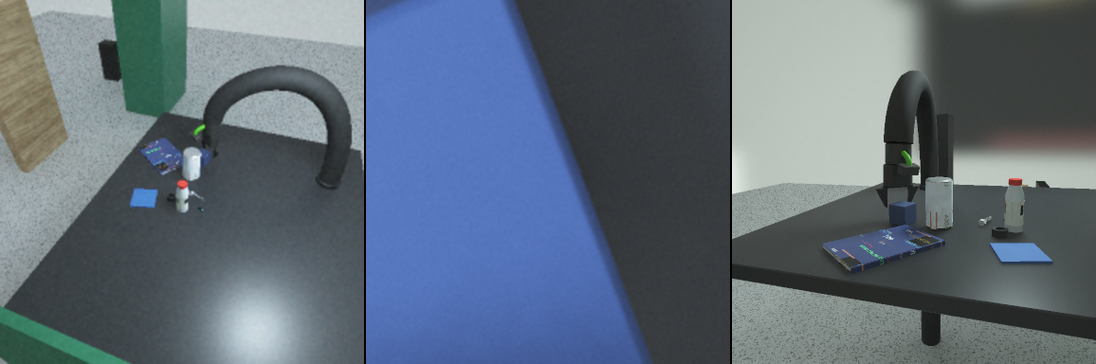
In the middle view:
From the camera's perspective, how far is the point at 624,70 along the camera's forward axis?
13.5 cm

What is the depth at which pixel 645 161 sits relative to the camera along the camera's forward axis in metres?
0.139

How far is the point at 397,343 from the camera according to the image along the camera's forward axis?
0.279ft

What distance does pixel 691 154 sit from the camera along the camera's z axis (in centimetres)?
14.0
